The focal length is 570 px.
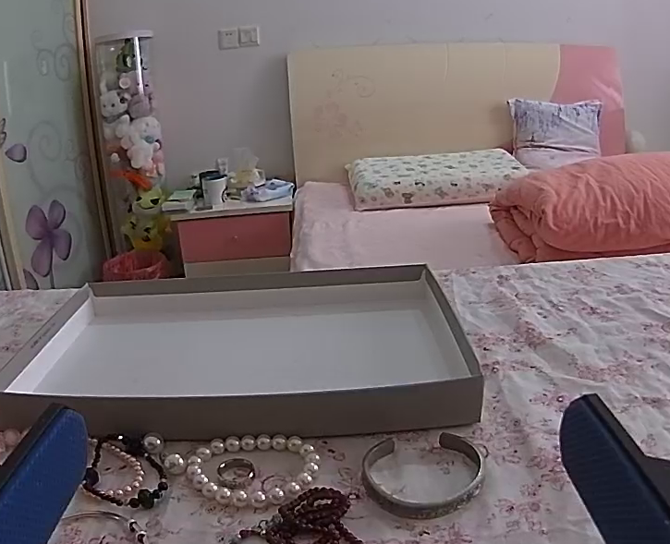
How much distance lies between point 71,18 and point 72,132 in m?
0.496

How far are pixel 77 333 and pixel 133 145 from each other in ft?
6.005

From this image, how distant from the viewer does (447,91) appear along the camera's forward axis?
2225 mm

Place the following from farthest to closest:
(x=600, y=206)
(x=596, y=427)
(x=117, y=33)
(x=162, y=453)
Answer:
1. (x=117, y=33)
2. (x=600, y=206)
3. (x=162, y=453)
4. (x=596, y=427)

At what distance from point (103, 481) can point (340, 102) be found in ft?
6.890

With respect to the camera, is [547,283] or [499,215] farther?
[499,215]

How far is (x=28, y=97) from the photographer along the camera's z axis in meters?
1.693

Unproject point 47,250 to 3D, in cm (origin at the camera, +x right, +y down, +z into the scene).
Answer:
(-102.1, -6.6, 184.8)

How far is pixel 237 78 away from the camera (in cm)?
224.7

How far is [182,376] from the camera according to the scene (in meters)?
0.404

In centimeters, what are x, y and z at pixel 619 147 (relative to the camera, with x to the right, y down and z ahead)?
(125.7, -53.4, 224.8)

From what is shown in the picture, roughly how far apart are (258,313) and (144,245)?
188.8 centimetres

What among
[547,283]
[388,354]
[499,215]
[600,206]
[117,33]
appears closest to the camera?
[388,354]

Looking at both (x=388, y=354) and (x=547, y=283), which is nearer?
(x=388, y=354)

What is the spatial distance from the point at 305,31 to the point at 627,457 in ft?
7.722

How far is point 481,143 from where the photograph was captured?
228.3 centimetres

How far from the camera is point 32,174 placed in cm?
174.7

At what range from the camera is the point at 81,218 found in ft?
7.041

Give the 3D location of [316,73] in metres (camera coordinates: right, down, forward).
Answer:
(-0.073, -0.796, 2.195)

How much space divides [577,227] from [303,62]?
1412 millimetres

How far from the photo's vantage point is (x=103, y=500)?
0.268m

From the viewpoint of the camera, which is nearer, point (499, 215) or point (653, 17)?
point (499, 215)

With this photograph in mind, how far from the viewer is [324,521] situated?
0.851 ft
